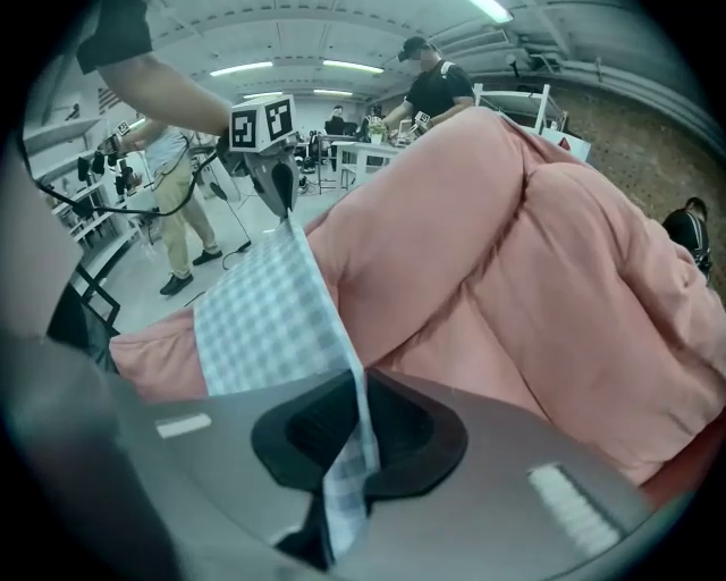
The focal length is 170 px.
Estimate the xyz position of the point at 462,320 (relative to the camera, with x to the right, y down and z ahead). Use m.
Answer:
(0.131, 0.048, 0.218)

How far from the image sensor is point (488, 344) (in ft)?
0.628

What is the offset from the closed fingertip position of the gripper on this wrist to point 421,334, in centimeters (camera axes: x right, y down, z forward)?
(8.7, 1.9, 13.8)

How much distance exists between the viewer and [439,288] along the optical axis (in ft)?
0.696

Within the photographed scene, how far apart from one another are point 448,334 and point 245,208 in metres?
2.717

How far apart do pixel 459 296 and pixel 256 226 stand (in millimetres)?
2017

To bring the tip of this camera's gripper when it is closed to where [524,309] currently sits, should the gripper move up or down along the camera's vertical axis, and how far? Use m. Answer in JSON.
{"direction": "up", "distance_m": 0.026}

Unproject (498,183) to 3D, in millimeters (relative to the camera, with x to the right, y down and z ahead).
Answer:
(159, -125, 160)

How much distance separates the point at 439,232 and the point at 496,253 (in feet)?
0.286

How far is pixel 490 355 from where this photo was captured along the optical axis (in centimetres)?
18.7

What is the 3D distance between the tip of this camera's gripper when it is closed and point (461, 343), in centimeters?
17.3

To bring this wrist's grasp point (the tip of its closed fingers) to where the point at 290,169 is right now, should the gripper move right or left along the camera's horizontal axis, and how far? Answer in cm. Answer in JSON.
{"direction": "left", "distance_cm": 13.2}

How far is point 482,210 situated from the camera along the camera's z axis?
174 millimetres

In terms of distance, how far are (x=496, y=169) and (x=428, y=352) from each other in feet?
0.861

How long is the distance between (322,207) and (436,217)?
223.3 centimetres

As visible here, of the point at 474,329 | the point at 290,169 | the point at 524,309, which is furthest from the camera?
the point at 290,169

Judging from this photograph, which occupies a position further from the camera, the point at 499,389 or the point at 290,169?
the point at 290,169

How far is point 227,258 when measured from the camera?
1.205 m

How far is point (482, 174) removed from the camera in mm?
161

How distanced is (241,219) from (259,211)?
0.873 feet

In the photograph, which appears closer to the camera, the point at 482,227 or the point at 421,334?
the point at 482,227

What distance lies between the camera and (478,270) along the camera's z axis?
0.674 feet

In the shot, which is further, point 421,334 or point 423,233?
point 421,334

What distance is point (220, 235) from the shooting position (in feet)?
4.712

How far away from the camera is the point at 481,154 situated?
152 millimetres

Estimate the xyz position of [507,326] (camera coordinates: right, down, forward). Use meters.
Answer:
(0.175, 0.050, 0.176)

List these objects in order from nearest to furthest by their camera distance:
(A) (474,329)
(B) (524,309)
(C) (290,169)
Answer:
(B) (524,309) → (A) (474,329) → (C) (290,169)
